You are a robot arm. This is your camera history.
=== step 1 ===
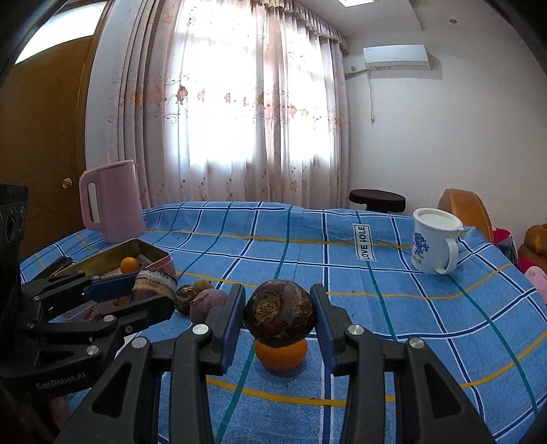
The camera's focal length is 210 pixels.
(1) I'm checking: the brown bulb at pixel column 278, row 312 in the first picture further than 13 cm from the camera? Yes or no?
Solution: no
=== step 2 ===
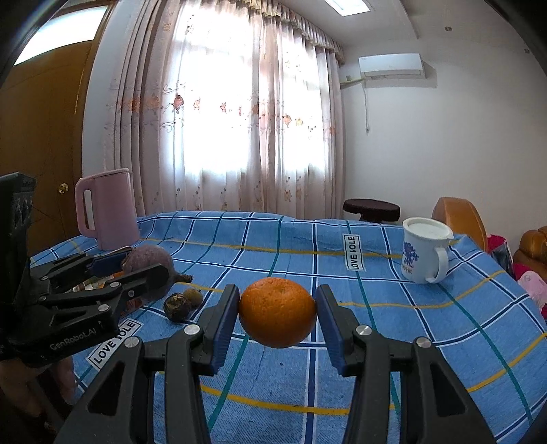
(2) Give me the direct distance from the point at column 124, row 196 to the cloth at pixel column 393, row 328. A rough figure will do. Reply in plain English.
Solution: Looks like 64 cm.
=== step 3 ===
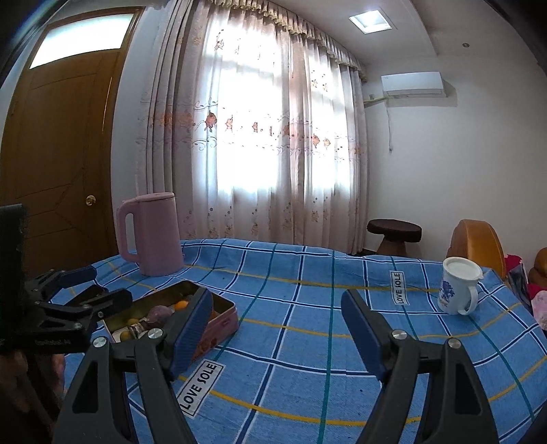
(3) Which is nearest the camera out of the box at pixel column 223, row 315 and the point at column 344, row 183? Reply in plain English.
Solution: It's the box at pixel column 223, row 315.
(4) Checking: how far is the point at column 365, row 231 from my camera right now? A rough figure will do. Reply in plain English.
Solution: About 248 cm from the camera.
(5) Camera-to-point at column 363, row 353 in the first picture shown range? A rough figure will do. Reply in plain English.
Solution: I'd say 6 cm.
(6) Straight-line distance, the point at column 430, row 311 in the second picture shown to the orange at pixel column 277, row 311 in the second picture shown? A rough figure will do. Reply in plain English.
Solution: roughly 26 cm
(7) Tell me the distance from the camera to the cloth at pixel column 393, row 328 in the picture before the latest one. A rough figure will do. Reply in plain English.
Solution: Roughly 21 cm.
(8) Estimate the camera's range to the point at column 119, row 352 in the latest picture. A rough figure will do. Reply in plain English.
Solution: About 6 cm from the camera.
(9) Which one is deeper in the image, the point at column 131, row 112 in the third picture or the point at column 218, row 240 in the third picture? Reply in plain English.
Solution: The point at column 131, row 112 in the third picture is further away.
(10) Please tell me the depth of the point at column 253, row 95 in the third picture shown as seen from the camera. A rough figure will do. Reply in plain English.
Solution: It's about 123 cm away.
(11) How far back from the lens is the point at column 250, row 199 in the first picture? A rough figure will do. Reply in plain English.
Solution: Somewhere near 156 cm.
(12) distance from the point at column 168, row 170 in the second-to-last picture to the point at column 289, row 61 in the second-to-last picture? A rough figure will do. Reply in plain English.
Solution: ~151 cm
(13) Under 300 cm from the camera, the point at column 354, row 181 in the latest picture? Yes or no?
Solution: yes
